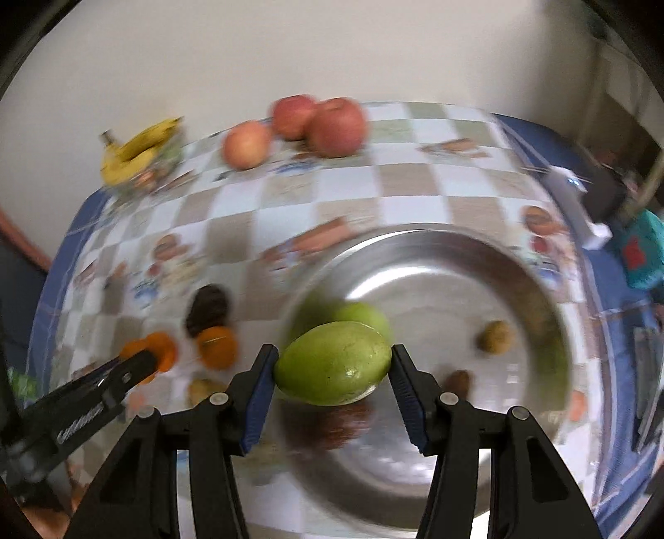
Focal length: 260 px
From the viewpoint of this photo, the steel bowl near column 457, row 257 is 7.7 in away.
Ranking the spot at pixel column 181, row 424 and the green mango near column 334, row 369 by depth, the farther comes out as the green mango near column 334, row 369.
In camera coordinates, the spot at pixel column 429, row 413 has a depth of 2.9 in.
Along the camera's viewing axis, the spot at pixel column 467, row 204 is 8.8 in out.
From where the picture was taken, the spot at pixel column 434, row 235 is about 7.6 in away.
